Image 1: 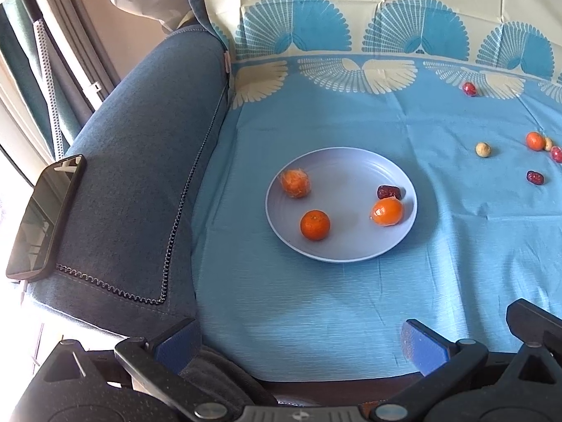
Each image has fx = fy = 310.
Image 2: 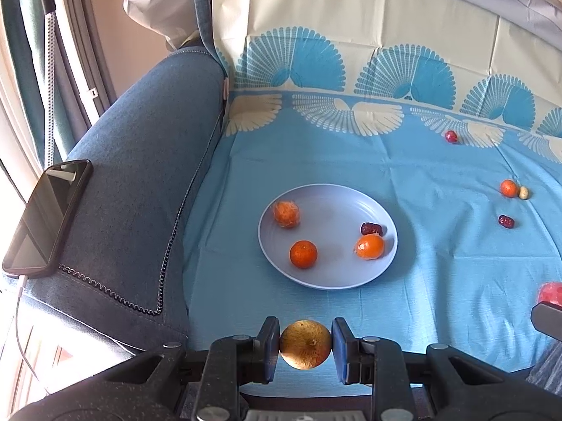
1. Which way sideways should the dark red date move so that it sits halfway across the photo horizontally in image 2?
left
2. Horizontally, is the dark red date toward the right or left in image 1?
right
